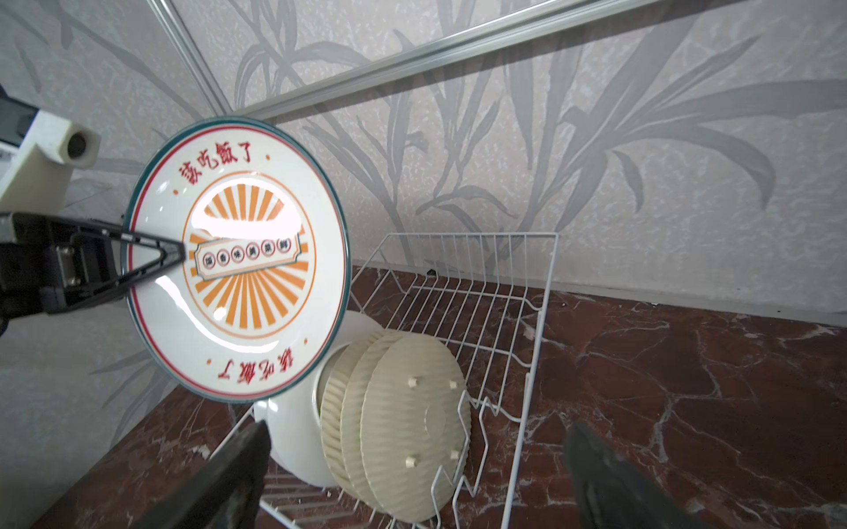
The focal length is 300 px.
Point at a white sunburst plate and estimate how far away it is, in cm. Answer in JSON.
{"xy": [236, 318], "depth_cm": 24.3}
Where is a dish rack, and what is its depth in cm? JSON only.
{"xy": [457, 292], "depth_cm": 61.2}
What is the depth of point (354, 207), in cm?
73.9
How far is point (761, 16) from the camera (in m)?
0.292
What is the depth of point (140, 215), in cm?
24.5
